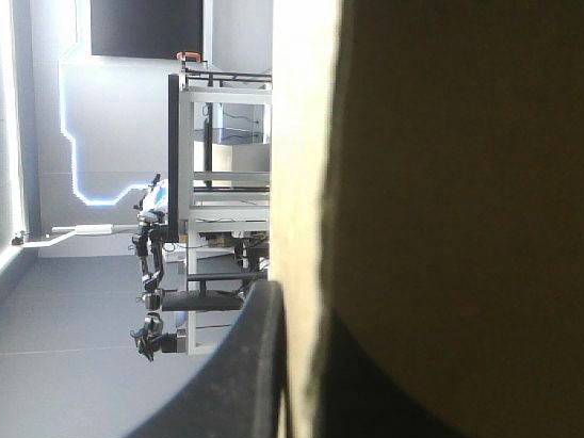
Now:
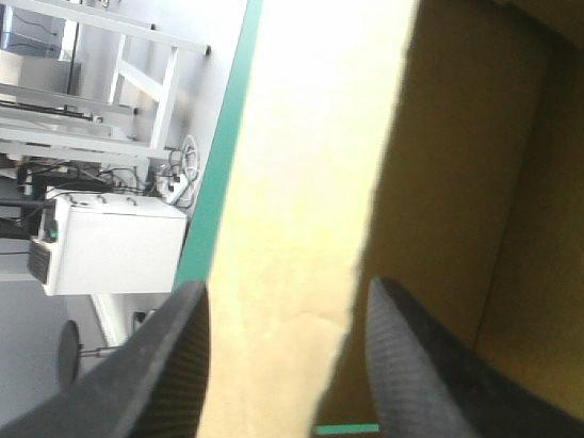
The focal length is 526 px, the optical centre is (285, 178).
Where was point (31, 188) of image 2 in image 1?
[247, 260]
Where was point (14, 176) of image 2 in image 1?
[234, 251]
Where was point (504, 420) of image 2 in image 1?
on the gripper
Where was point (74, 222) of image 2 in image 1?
hidden
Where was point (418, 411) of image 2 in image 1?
on the gripper
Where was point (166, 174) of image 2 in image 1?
hidden
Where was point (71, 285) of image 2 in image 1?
hidden
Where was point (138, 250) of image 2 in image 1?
hidden
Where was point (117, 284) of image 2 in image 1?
hidden
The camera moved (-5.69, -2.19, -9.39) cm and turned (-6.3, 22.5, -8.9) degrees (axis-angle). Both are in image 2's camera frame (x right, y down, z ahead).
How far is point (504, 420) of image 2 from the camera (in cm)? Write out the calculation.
Same point in image 1: it moves with the camera, so can't triangulate
Depth ~ 6.6 cm
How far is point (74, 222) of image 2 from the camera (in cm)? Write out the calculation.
Same point in image 1: hidden, so can't triangulate
Depth ~ 232.4 cm
